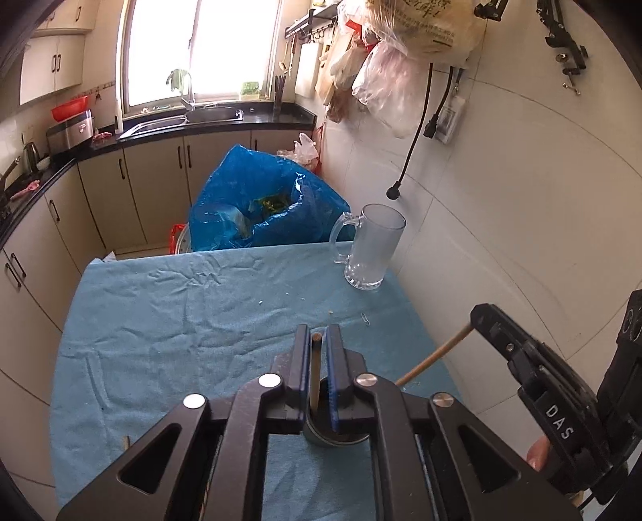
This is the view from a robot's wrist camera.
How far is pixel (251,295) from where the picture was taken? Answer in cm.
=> 42.4 cm
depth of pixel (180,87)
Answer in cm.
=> 103.9 cm
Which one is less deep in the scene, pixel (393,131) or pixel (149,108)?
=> pixel (393,131)
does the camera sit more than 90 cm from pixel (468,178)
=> no
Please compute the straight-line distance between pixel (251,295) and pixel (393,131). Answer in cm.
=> 48.6 cm
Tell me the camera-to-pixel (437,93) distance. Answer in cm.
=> 40.6 cm
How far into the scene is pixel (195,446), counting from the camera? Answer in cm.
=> 4.8 cm
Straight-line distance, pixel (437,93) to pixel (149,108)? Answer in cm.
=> 190.5 cm
